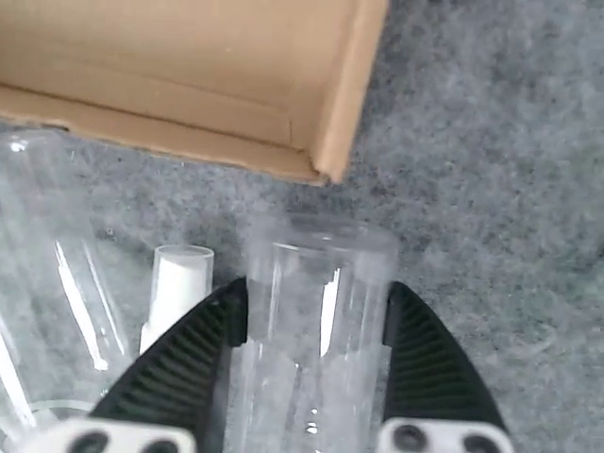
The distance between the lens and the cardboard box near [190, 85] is 13.4cm.
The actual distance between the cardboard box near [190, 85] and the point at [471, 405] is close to 11.7cm.
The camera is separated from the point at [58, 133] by 14.2cm.
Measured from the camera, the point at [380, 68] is 13.3cm away.
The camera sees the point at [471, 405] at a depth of 8.5cm.
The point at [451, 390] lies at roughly 8.9cm from the camera.
